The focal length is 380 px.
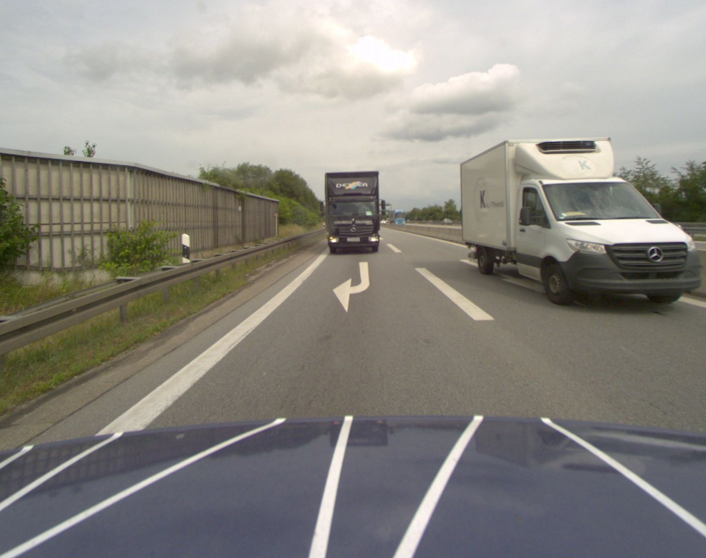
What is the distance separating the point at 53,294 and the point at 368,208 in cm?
1277

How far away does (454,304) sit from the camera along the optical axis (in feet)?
24.4

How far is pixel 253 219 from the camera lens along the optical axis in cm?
2023

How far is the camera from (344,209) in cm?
1795

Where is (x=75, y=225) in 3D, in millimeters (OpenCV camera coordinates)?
(-6118, -1188, 8341)

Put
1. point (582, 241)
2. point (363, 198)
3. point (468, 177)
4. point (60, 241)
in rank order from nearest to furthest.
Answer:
point (582, 241)
point (60, 241)
point (468, 177)
point (363, 198)

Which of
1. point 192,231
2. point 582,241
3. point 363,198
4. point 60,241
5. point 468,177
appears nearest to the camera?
point 582,241

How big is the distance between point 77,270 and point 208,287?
2.77m

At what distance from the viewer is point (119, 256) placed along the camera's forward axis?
8994mm

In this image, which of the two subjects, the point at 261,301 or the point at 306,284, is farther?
the point at 306,284

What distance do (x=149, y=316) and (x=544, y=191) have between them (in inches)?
332

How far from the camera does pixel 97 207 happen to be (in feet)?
28.3

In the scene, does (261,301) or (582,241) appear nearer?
(582,241)

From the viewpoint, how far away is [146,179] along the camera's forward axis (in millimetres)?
9868

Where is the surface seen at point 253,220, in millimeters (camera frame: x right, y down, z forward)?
(-5297, -3152, 20200)

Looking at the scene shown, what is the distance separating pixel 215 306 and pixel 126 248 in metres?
3.42

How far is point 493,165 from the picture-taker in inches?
357

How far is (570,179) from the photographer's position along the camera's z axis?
9032 millimetres

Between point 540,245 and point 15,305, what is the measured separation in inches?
370

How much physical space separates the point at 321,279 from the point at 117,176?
18.7ft

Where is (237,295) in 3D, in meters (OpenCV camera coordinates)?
(-2.61, 0.35, 8.78)

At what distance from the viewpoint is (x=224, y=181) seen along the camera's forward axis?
49.6 feet

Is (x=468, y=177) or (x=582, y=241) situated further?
(x=468, y=177)
